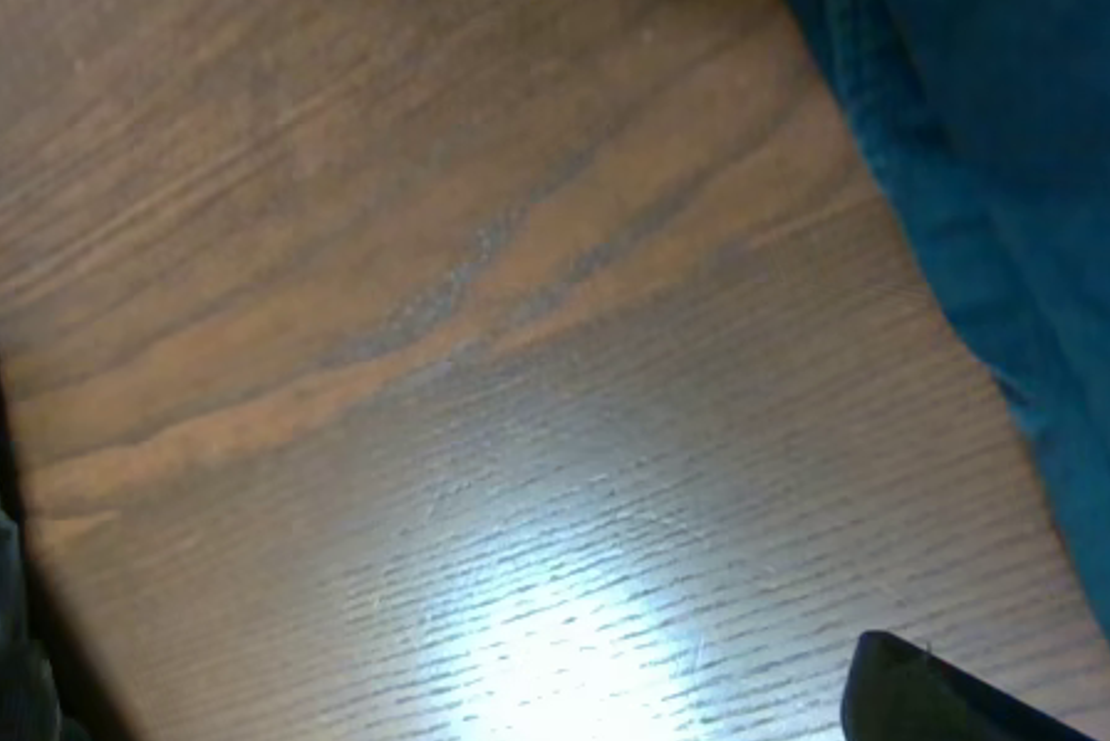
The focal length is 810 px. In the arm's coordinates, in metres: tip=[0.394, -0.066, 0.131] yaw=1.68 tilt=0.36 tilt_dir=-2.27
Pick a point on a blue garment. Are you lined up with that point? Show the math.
Blue garment: at (1036, 85)
Where the gripper would land: (571, 450)
Offset right in the image ≈ 0.098 m
Offset up in the image ≈ 0.091 m
Image right, in the arm's axes = (cos(yaw), sin(yaw)) = (cos(1.68), sin(1.68)) = (-0.109, 0.994)
Image up, in the arm's axes = (-sin(yaw), cos(yaw)) = (-0.994, -0.109)
Move = offset right × image right + offset up × image up = 0.098 × (-0.109, 0.994) + 0.091 × (-0.994, -0.109) = (-0.101, 0.087) m
New position = tip + move = (0.394, -0.066) + (-0.101, 0.087) = (0.293, 0.021) m
Distance to move = √((-0.101)² + 0.087²) = 0.133 m
Lined up (within 0.02 m)? 0.133 ≥ 0.02, so no
